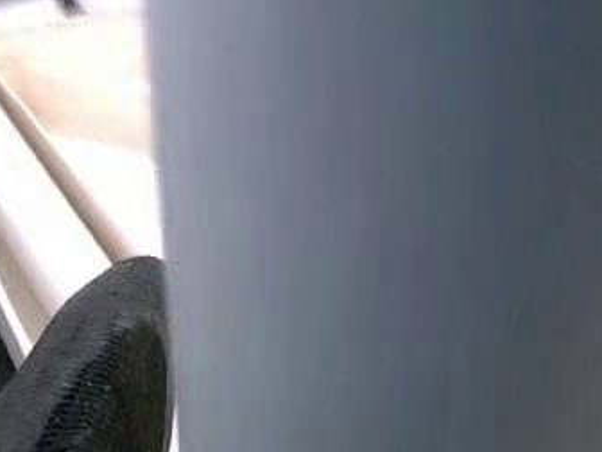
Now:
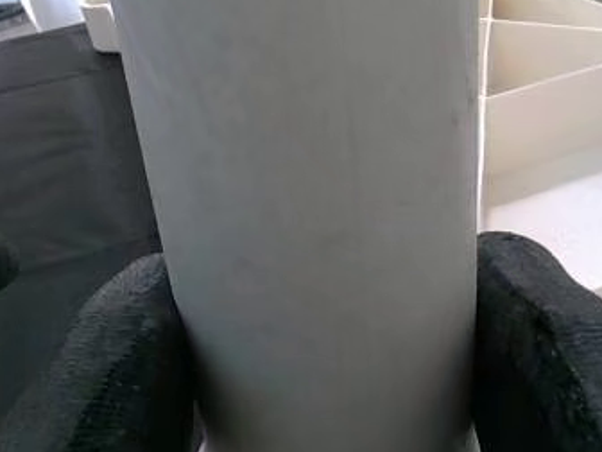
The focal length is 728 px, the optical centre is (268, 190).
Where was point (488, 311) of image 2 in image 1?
on the gripper
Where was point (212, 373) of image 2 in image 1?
on the gripper
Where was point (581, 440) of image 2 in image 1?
on the gripper
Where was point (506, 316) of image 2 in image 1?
on the gripper
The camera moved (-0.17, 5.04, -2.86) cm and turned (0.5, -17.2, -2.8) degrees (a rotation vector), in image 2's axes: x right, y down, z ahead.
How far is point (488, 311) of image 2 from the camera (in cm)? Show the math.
Match in image 1: it moves with the camera, so can't triangulate
Estimated depth ≈ 7.8 cm
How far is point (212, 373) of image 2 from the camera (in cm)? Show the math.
Match in image 1: it moves with the camera, so can't triangulate
Estimated depth ≈ 8.0 cm
